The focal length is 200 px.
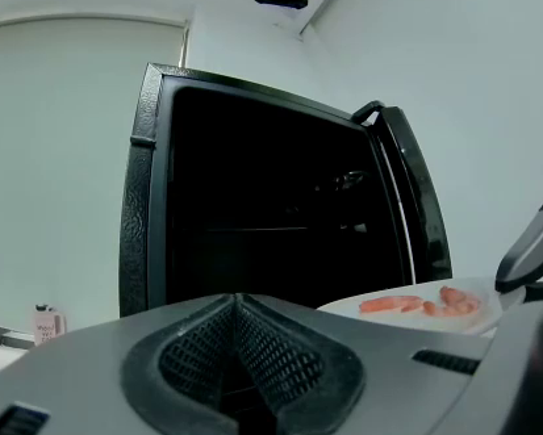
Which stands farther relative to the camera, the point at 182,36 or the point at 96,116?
the point at 182,36

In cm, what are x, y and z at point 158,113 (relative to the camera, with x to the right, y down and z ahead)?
(-10.9, -10.3, 15.9)

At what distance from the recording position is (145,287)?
0.122m

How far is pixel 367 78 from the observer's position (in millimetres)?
1213

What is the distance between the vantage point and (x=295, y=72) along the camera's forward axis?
3.886 ft

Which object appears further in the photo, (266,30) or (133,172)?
(266,30)

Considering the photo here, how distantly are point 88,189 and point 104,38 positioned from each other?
1079mm

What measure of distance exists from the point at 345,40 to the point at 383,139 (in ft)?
5.765

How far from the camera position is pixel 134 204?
130 mm

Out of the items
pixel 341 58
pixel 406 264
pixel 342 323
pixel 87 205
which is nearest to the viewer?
pixel 342 323

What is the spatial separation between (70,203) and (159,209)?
3.006 ft

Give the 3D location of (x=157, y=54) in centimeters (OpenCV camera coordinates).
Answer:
(-68.2, -102.9, 87.2)

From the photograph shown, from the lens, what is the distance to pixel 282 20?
1270 mm

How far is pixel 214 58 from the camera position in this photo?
35.23 inches

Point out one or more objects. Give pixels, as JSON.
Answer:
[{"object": "plate", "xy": [412, 309]}, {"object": "fridge", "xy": [262, 206]}]

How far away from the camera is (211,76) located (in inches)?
8.04

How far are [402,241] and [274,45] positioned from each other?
5.080ft

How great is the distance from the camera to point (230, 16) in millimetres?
1023
